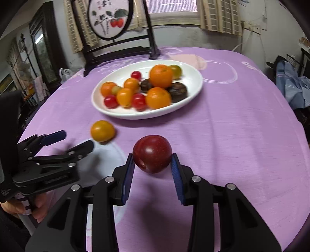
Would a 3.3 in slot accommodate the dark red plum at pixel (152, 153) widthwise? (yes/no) yes
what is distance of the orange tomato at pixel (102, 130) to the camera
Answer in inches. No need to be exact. 7 in
